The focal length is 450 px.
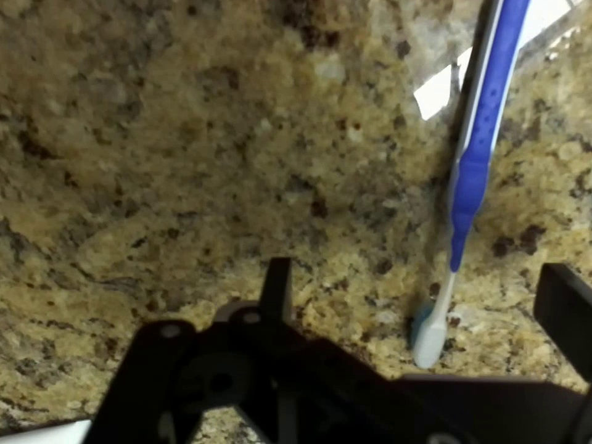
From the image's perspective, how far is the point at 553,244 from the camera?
175 millimetres

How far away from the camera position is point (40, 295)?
19.7 cm

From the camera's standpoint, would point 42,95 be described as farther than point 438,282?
No

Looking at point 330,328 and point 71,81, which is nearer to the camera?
point 71,81

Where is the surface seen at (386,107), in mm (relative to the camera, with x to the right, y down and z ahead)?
(32, -40, 155)

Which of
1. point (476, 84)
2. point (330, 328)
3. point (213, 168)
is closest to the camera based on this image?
point (476, 84)

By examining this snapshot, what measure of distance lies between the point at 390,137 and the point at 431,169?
0.02 meters

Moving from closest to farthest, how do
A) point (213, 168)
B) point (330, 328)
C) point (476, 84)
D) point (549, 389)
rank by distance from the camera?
1. point (549, 389)
2. point (476, 84)
3. point (213, 168)
4. point (330, 328)

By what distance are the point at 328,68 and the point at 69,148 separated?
9.6cm

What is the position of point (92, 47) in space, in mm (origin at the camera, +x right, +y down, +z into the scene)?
(-65, -56, 153)

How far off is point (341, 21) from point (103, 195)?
0.349 ft

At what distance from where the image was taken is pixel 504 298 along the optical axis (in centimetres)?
18.8

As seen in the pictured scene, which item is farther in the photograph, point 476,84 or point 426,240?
point 426,240

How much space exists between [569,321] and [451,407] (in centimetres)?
7.4

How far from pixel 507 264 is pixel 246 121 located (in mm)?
119

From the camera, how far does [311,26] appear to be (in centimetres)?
14.6

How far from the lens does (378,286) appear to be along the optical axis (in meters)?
0.19

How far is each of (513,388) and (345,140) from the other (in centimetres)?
10.0

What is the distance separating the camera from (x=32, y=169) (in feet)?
0.57

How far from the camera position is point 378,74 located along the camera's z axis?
15.1cm

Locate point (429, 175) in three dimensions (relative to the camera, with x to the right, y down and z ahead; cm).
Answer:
(5.0, -1.7, 16.5)

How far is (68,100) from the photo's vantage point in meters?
0.16

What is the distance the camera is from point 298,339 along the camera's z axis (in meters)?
0.10
